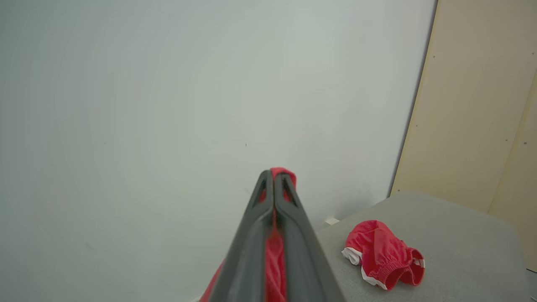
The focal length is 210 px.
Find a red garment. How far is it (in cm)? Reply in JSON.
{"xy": [392, 261], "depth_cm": 43.5}
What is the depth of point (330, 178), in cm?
102.7
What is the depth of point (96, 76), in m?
0.393
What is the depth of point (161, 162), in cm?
51.1
